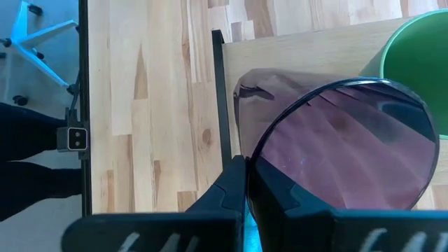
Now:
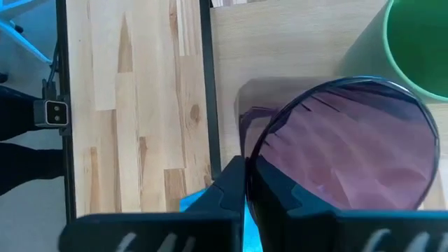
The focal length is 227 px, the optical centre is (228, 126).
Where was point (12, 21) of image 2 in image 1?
[35, 48]
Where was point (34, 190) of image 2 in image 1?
[48, 209]
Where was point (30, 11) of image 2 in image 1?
[51, 39]
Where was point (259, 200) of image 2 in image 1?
on the gripper
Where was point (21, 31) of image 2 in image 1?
[42, 57]
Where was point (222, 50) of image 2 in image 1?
[233, 82]
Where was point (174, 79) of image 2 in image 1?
[187, 105]
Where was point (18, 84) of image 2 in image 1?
[37, 106]
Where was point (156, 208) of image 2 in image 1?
hidden
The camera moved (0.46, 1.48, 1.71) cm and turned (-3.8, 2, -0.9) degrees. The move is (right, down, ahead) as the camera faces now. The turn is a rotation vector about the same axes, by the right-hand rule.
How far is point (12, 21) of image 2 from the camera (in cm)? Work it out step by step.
Match in image 1: (35, 48)
Lens distortion: small
Without the rotation = (35, 48) rotated by (3.8, -2, 0.9) degrees = (17, 25)
Parallax in x = 17 - 12 = 5 px, too small to triangulate
Estimated depth ≈ 135.3 cm
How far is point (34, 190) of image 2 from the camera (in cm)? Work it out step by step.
Match in image 1: (48, 209)
Lens distortion: small
Without the rotation = (48, 209) rotated by (3.8, -2, 0.9) degrees = (38, 192)
Parallax in x = 38 - 34 = 4 px, too small to triangulate
Estimated depth ≈ 129.0 cm
